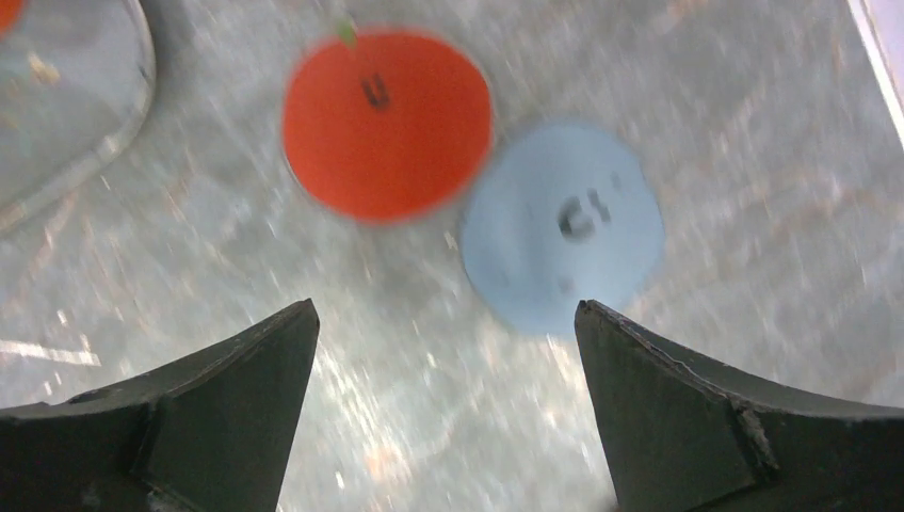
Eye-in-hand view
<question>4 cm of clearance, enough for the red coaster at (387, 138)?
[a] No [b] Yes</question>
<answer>a</answer>
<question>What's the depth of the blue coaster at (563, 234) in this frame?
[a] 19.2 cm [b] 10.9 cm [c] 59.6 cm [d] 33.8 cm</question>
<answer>a</answer>
